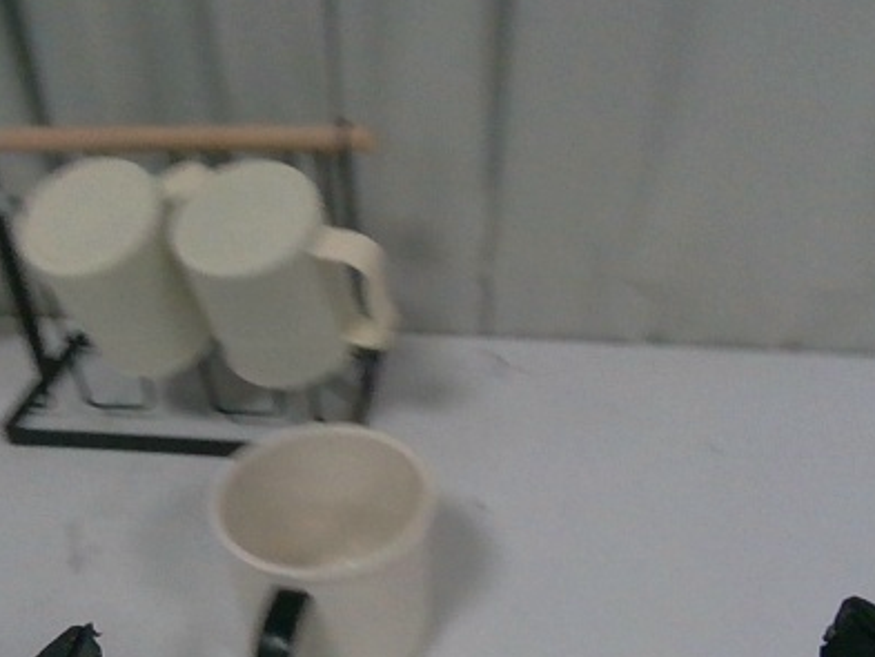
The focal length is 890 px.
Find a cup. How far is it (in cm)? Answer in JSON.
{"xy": [323, 508], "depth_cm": 44.2}
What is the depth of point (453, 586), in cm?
44.6
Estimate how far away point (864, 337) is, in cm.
58.1
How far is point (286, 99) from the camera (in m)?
0.516
